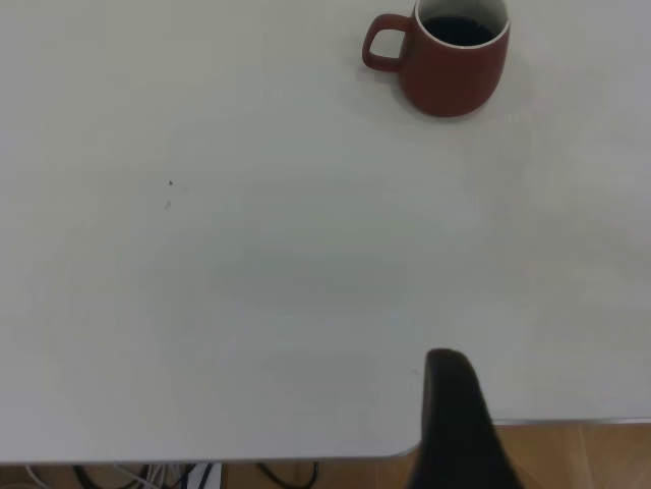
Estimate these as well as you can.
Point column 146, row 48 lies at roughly 61.7 cm from the camera.
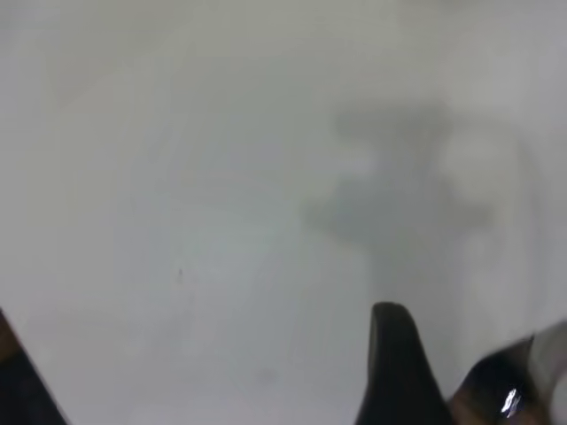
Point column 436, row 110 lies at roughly 48.7 cm from the camera.
